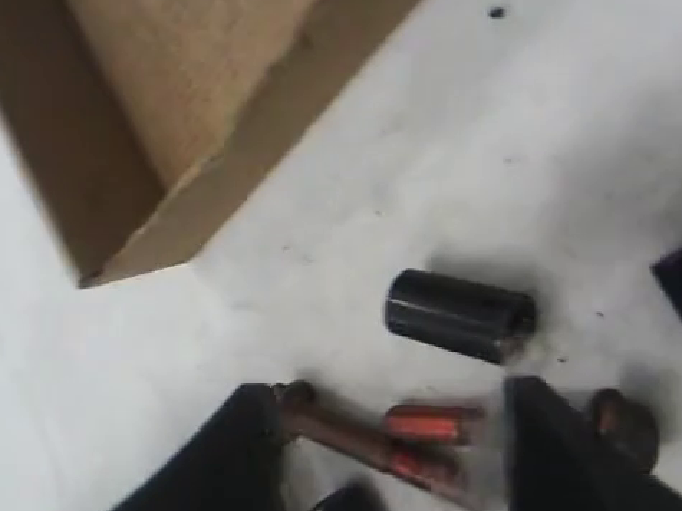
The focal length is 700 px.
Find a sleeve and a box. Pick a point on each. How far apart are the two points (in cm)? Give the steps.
Sleeve: pixel (460, 316), depth: about 16.6 cm
Box: pixel (185, 68), depth: about 23.4 cm
Gap in the image plane: about 11.2 cm
Depth gap = 23.4 - 16.6 = 6.8 cm
Total distance = sqrt(gap in the image plane^2 + depth gap^2) = sqrt(11.2^2 + 6.8^2) = 13.1 cm
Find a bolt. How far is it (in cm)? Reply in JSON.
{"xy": [382, 442], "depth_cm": 20.0}
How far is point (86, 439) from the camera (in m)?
0.308
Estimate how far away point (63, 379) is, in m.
0.313
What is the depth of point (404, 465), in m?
0.195
